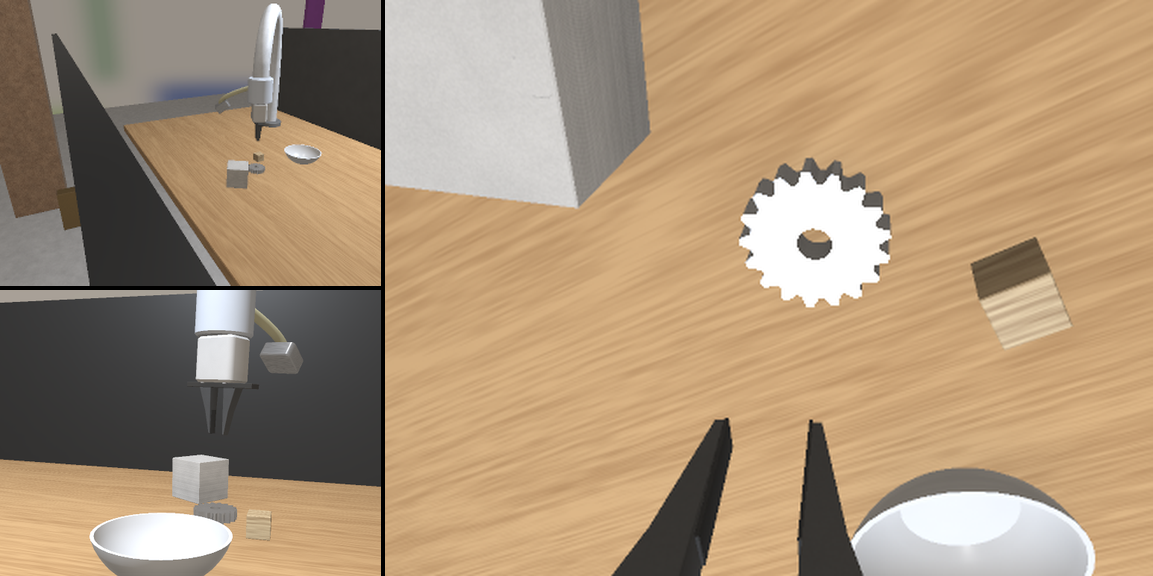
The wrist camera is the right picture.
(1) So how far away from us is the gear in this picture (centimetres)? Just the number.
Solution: 20.1
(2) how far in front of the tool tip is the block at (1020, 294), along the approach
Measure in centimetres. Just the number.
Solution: 7.8
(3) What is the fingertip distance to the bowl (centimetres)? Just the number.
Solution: 23.5
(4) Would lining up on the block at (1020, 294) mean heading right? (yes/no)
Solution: Yes.
